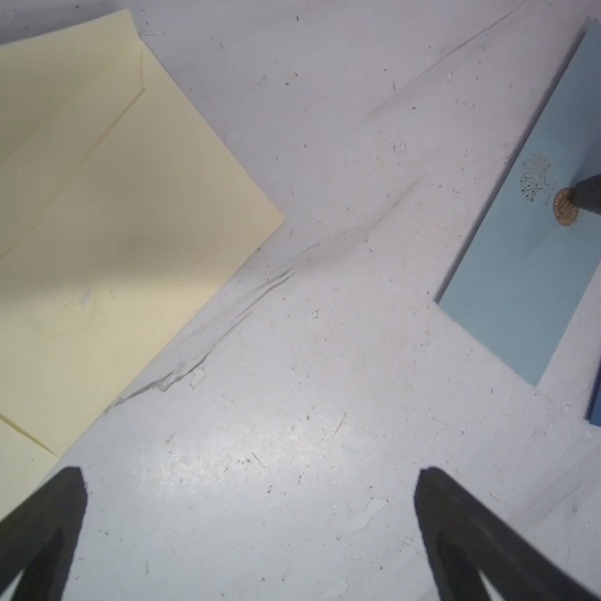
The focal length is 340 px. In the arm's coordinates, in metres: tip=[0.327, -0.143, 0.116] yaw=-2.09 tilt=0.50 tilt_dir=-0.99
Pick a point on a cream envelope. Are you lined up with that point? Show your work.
Cream envelope: pixel (94, 234)
Going straight down, the gripper lands at: (213, 387)
Error right in the image: about -0.059 m
Error up in the image: about 0.078 m
Image right, in the arm's axes = (cos(yaw), sin(yaw)) = (cos(-2.09), sin(-2.09)) = (-0.496, -0.868)
Image up, in the arm's axes = (-sin(yaw), cos(yaw)) = (0.868, -0.496)
Move = error right * image right + error up * image up = -0.059 * (-0.496, -0.868) + 0.078 * (0.868, -0.496) = (0.097, 0.013) m
New position = tip + move = (0.327, -0.143) + (0.097, 0.013) = (0.424, -0.130) m
Length of the move = sqrt(0.097^2 + 0.013^2) = 0.098 m
Lined up (within 0.02 m)? 0.098 >= 0.02, so no
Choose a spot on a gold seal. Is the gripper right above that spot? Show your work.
Gold seal: pixel (561, 211)
Going straight down, the gripper lands at: (213, 387)
Error right in the image: about 0.254 m
Error up in the image: about 0.104 m
Image right, in the arm's axes = (cos(yaw), sin(yaw)) = (cos(-2.09), sin(-2.09)) = (-0.496, -0.868)
Image up, in the arm's axes = (-sin(yaw), cos(yaw)) = (0.868, -0.496)
Move = error right * image right + error up * image up = 0.254 * (-0.496, -0.868) + 0.104 * (0.868, -0.496) = (-0.036, -0.272) m
New position = tip + move = (0.327, -0.143) + (-0.036, -0.272) = (0.291, -0.415) m
Length of the move = sqrt((-0.036)^2 + (-0.272)^2) = 0.274 m
Lined up (within 0.02 m)? 0.274 >= 0.02, so no
